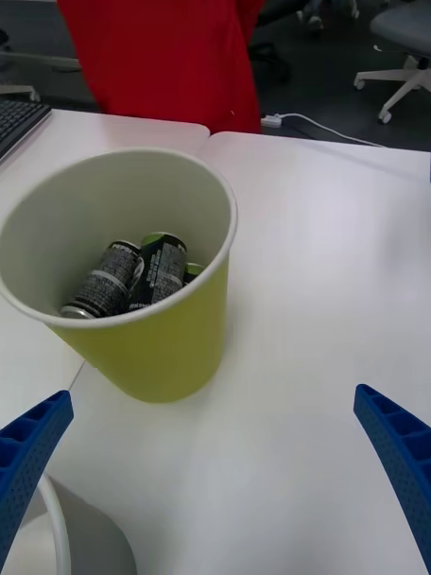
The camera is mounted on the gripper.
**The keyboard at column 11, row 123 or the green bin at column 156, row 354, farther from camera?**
the keyboard

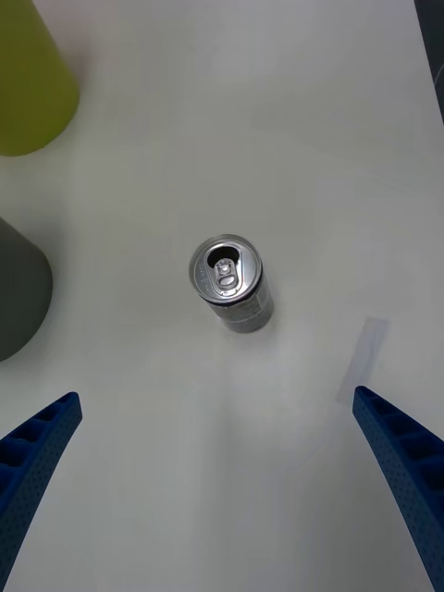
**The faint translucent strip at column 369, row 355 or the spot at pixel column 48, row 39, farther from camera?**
the spot at pixel column 48, row 39

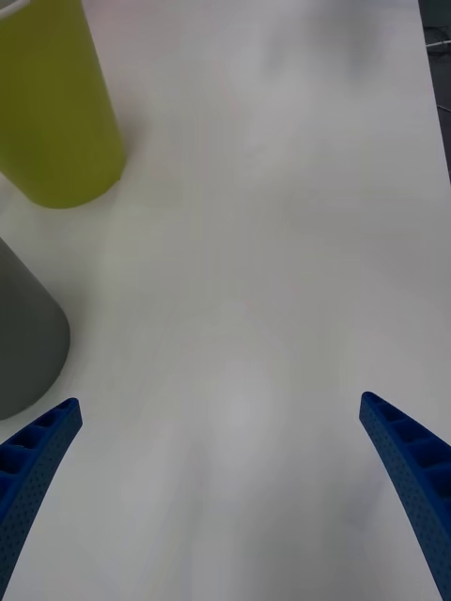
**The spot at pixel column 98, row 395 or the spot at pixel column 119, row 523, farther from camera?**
the spot at pixel column 98, row 395

